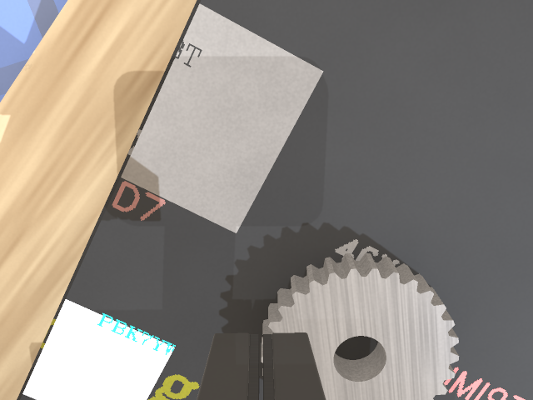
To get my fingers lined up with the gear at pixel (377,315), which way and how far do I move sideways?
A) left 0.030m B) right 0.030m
B
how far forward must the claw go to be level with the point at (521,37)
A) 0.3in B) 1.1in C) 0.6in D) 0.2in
B
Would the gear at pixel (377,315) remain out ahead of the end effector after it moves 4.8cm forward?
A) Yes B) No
B
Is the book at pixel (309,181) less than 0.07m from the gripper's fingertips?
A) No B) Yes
B
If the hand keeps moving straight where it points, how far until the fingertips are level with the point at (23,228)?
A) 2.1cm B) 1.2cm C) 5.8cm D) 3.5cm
C
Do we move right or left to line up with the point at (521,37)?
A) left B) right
B
